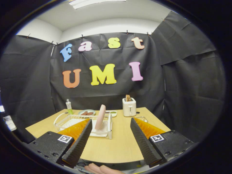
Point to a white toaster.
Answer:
(129, 107)

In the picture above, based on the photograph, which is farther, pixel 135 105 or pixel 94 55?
pixel 94 55

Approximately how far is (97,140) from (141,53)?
4.154ft

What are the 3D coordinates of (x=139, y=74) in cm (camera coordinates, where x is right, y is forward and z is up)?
(32.0, 103.4, 20.5)

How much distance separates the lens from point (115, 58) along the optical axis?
1045 mm

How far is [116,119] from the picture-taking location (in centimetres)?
63.5

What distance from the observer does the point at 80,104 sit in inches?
38.91

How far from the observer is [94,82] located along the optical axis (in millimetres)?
1015

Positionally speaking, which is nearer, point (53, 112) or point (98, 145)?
point (98, 145)

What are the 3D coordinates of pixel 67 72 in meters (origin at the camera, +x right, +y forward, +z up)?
(-0.715, 0.979, 0.248)

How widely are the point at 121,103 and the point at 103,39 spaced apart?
1.192m

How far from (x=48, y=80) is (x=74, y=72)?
1.541 ft

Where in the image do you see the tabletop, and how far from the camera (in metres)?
[119, 142], 0.309 metres

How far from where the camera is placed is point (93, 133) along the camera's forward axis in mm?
349

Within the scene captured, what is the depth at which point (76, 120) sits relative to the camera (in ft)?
1.803

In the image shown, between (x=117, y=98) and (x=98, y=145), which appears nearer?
(x=98, y=145)

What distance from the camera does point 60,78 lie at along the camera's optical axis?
97.0 cm

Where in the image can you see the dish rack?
(102, 126)

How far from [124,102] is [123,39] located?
1126 millimetres

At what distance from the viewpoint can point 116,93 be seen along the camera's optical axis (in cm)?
101.7

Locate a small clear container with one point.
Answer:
[142, 119]

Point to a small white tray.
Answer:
[111, 112]
